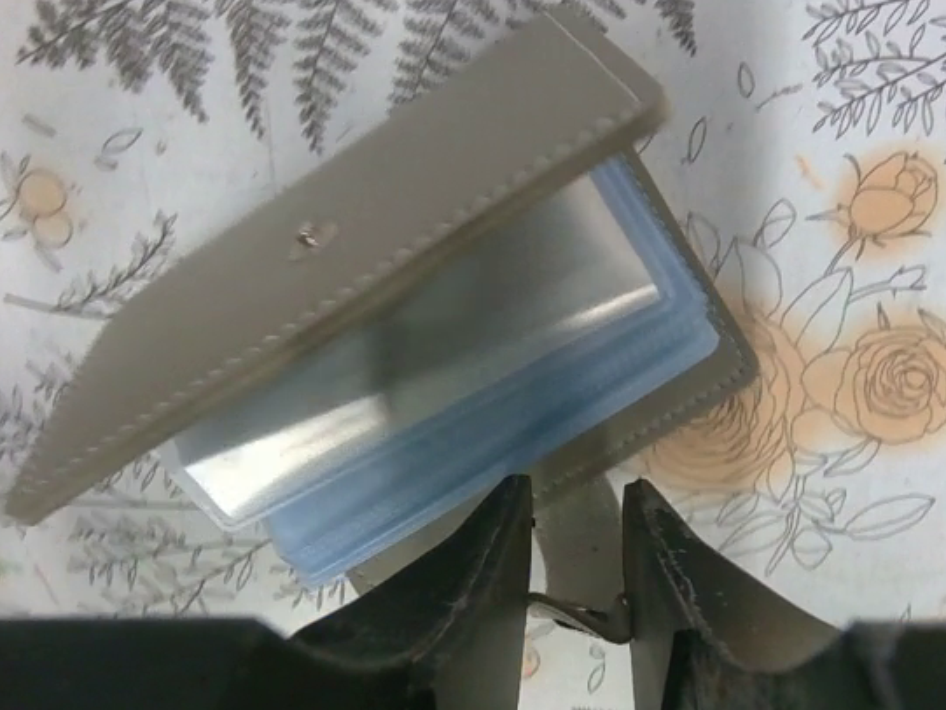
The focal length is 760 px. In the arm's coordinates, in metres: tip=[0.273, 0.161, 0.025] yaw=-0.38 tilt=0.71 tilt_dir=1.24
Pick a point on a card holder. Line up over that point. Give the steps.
Card holder: pixel (446, 326)
Spot straight below the gripper: (579, 481)
Gap right in the image ≈ -0.022 m
Gap up in the image ≈ 0.034 m
Image right, in the arm's axes = (cos(yaw), sin(yaw)) = (cos(-0.38), sin(-0.38)) = (0.929, -0.371)
Image up, in the arm's axes = (-sin(yaw), cos(yaw)) = (0.371, 0.929)
Move = gap right × image right + gap up × image up = -0.022 × (0.929, -0.371) + 0.034 × (0.371, 0.929) = (-0.008, 0.040) m
New position = tip + move = (0.273, 0.161) + (-0.008, 0.040) = (0.265, 0.201) m
Distance to move = √((-0.008)² + 0.040²) = 0.041 m
Lined up to begin with (within 0.02 m)? 0.041 ≥ 0.02, so no
